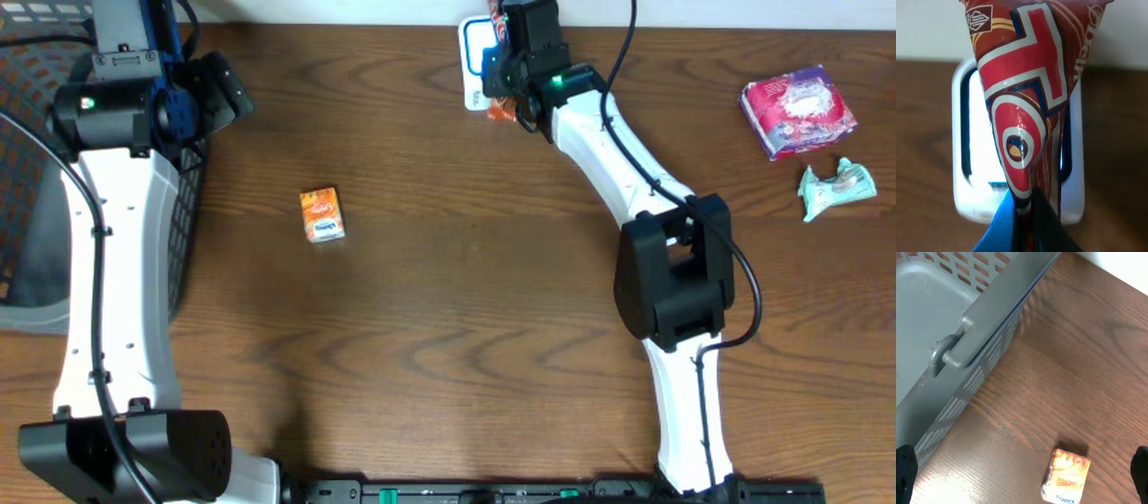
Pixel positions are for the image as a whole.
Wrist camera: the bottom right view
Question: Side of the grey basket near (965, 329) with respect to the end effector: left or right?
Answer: left

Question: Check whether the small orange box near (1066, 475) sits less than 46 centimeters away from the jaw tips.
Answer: yes

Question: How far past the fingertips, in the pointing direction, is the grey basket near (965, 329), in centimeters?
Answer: 9.6

